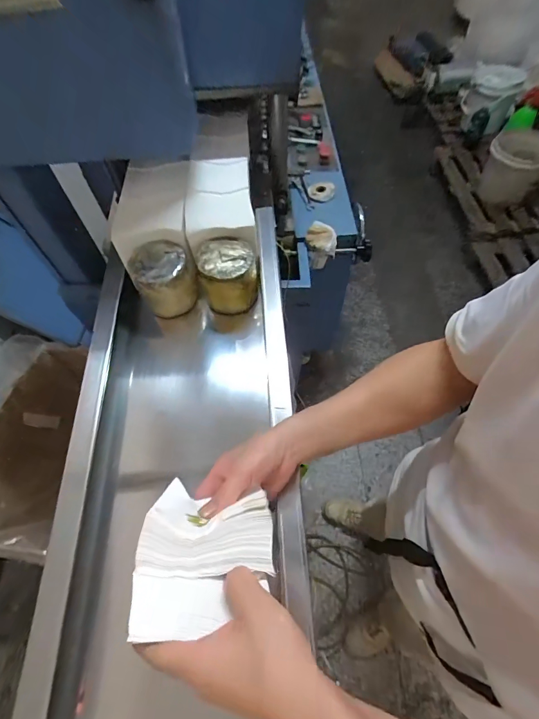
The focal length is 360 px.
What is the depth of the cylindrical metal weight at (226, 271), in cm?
63.7
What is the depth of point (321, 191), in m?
1.06
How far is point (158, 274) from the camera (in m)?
0.59
